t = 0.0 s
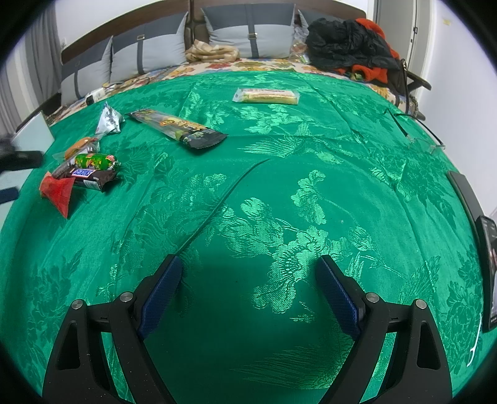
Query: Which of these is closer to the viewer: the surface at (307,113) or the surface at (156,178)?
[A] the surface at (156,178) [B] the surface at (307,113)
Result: [A] the surface at (156,178)
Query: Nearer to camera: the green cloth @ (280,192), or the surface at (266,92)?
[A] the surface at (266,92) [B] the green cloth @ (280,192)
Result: [B] the green cloth @ (280,192)
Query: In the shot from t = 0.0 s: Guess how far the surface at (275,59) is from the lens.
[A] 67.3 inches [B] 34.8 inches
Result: [B] 34.8 inches
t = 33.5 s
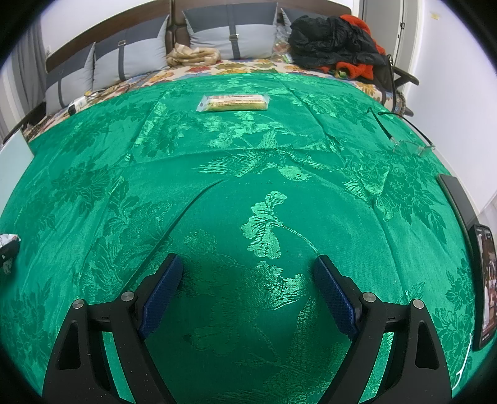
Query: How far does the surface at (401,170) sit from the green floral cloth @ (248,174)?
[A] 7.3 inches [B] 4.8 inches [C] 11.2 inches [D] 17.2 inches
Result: [A] 7.3 inches
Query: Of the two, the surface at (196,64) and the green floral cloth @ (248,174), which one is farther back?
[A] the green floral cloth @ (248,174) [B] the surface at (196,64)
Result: [B] the surface at (196,64)
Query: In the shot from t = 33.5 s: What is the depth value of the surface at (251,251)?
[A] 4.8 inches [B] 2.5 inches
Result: [A] 4.8 inches
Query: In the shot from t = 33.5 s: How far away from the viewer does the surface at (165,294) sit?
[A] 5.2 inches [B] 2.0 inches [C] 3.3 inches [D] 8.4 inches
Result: [C] 3.3 inches
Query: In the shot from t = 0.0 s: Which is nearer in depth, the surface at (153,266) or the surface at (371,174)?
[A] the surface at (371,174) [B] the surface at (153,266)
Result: [B] the surface at (153,266)
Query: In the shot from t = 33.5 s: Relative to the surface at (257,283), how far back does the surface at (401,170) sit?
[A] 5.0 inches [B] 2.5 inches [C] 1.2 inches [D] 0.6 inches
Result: [B] 2.5 inches
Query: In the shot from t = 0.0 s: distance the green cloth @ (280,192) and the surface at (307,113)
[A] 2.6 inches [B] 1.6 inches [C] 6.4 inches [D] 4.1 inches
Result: [C] 6.4 inches
